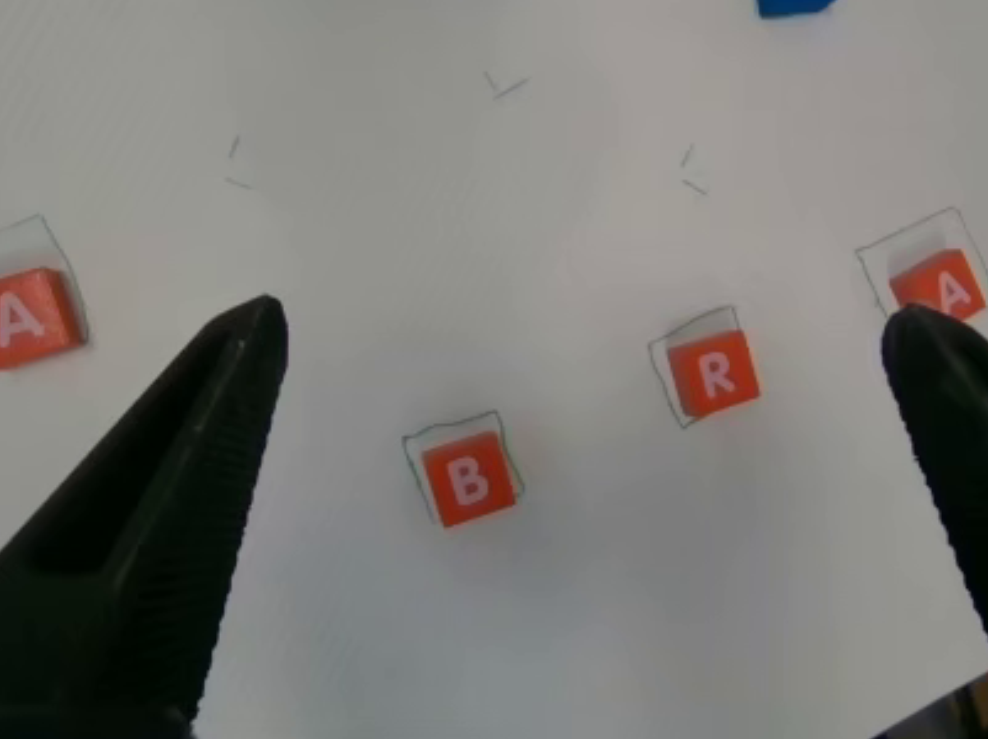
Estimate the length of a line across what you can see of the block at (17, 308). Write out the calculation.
Actual span ≈ 3.0 cm
Endpoints: (7, 277), (34, 359)
Span in pixels = √((34 − 7)² + (359 − 277)²) = 86 px
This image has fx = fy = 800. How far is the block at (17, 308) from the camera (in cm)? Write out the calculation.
Depth = focal length × actual span ÷ span in pixels = 800 × 3.0 ÷ 86 = 27.9 cm
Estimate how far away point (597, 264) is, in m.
0.332
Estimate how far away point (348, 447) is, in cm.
31.2
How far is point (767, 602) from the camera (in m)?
0.345
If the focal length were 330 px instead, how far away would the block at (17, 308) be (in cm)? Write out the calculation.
Depth = focal length × actual span ÷ span in pixels = 330 × 3.0 ÷ 86 = 11.5 cm
